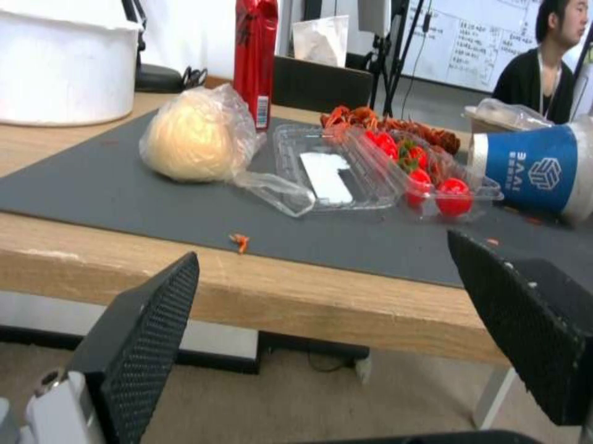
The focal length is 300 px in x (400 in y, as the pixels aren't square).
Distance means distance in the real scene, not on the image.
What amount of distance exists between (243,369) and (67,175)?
3.156 ft

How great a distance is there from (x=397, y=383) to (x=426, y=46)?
1977 mm

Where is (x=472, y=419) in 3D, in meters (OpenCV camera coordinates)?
(0.672, 0.553, 1.127)

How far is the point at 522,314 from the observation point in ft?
0.262

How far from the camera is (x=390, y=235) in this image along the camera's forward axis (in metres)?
0.252

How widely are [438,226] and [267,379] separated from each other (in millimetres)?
976

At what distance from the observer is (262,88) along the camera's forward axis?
0.420m

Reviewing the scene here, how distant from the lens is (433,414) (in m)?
1.117

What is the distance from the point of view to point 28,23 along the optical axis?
290 millimetres

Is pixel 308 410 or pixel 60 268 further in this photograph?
pixel 308 410

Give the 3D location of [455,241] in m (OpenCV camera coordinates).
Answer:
(0.061, 0.005, 0.114)

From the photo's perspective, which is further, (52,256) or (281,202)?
(281,202)

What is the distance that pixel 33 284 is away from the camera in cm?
18.4

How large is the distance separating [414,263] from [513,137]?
0.694ft

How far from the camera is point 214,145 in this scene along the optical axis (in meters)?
0.265

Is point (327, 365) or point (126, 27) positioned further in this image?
point (327, 365)

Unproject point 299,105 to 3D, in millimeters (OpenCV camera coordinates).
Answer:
(11, -199, 670)

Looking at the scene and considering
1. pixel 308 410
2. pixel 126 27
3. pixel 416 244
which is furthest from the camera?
pixel 308 410

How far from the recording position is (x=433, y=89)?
2625mm

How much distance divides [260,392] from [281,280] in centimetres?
99.4

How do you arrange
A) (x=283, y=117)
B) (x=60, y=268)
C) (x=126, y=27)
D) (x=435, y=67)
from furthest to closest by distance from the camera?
(x=435, y=67), (x=283, y=117), (x=126, y=27), (x=60, y=268)

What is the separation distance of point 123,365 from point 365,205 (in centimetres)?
23.4

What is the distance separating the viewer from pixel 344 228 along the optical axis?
9.85 inches
